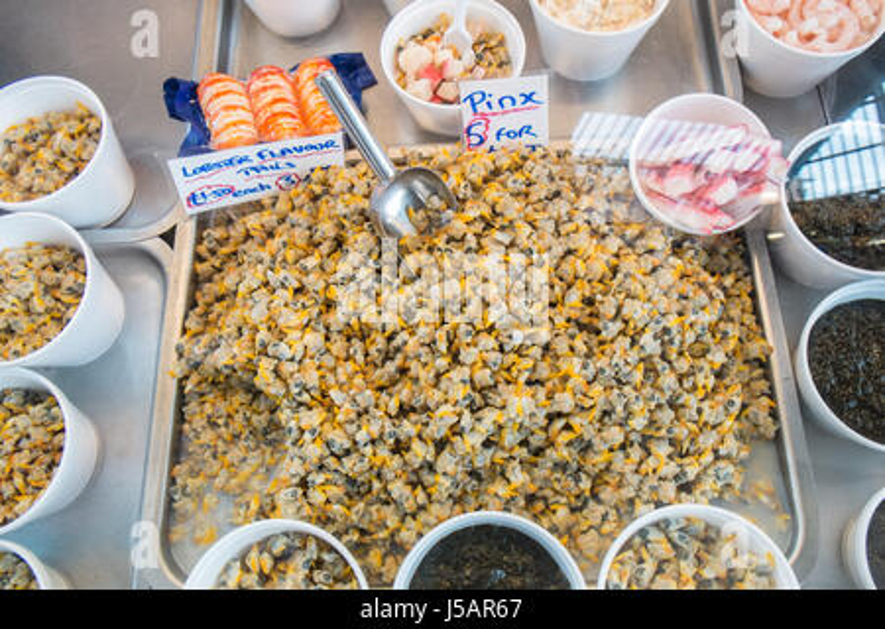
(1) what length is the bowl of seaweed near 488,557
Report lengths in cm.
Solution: 9.4
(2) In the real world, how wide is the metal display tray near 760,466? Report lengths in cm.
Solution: 41.0
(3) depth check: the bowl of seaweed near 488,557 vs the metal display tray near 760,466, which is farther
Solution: metal display tray
